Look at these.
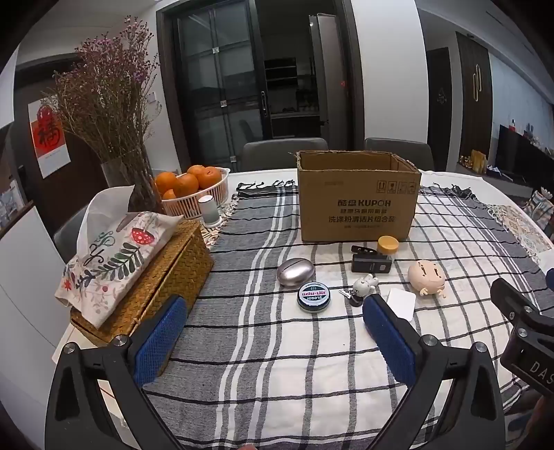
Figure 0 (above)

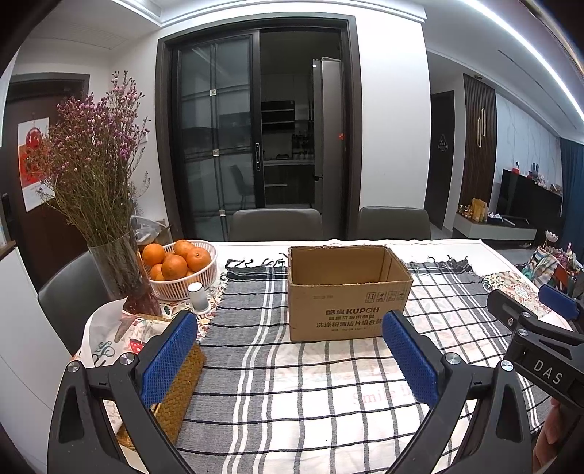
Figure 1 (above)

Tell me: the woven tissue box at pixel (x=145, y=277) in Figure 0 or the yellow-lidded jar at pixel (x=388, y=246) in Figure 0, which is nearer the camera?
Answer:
the woven tissue box
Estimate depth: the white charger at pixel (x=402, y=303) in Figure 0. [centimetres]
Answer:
25 cm
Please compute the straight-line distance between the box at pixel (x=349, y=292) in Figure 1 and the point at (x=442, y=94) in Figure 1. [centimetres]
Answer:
361 cm
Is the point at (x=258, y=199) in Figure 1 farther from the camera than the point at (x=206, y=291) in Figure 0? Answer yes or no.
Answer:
yes
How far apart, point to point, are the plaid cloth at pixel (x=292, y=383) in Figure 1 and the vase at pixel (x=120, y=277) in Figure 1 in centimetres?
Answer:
40 cm
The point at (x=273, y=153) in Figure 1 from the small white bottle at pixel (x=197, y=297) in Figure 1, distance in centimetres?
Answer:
347 cm
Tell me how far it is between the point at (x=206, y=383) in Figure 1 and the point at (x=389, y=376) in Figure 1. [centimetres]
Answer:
34 cm
